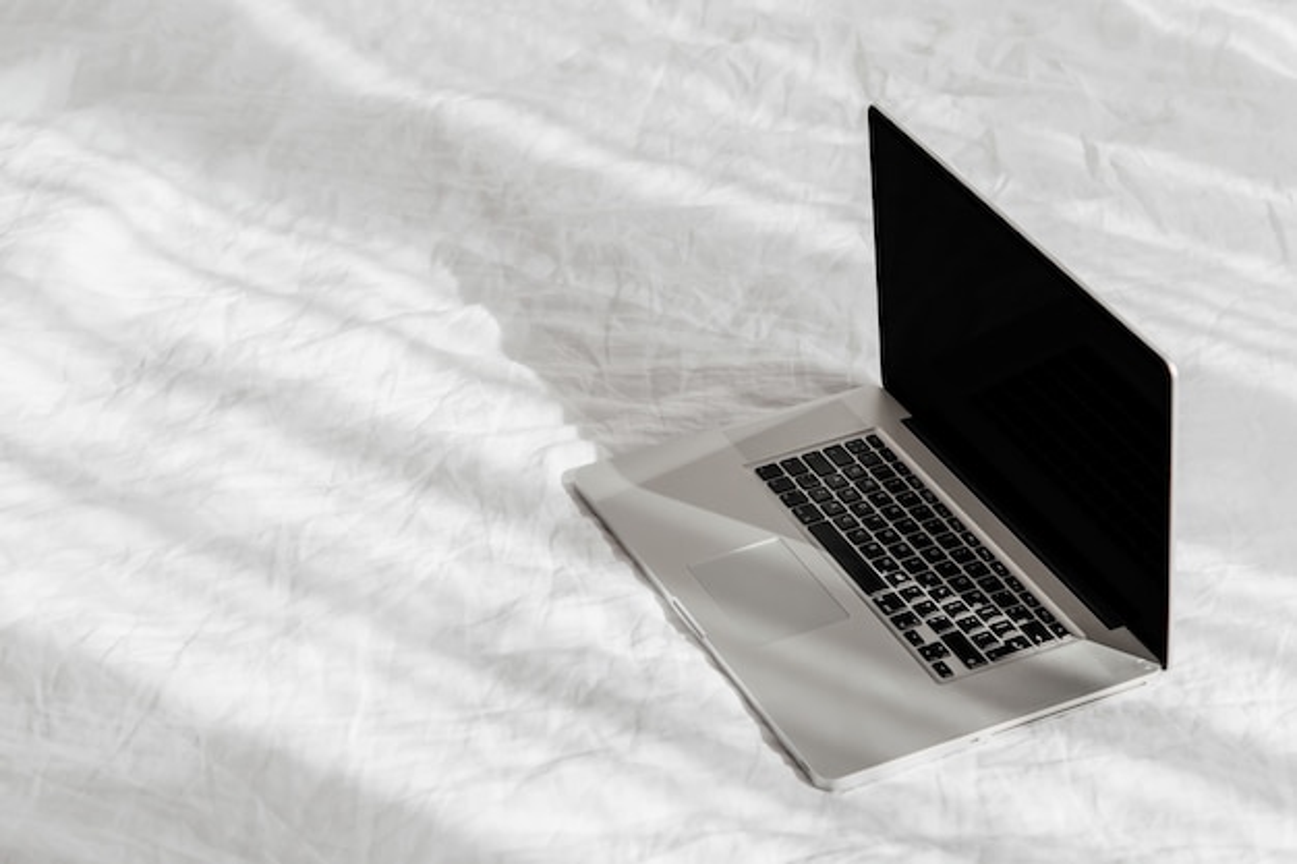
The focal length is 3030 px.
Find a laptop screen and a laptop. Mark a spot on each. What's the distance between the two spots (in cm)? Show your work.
Laptop screen: pixel (1024, 388), depth: about 198.7 cm
Laptop: pixel (923, 506), depth: about 205.9 cm
Difference across the image: about 9.9 cm
Depth difference = 205.9 - 198.7 = 7.2 cm
Distance = sqrt(difference across the image^2 + depth difference^2) = sqrt(9.9^2 + 7.2^2) = 12.2 cm
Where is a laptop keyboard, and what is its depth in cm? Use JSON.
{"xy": [910, 558], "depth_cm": 201.5}
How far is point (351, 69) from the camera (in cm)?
264.5
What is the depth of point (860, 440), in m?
2.134
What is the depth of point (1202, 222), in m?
2.387
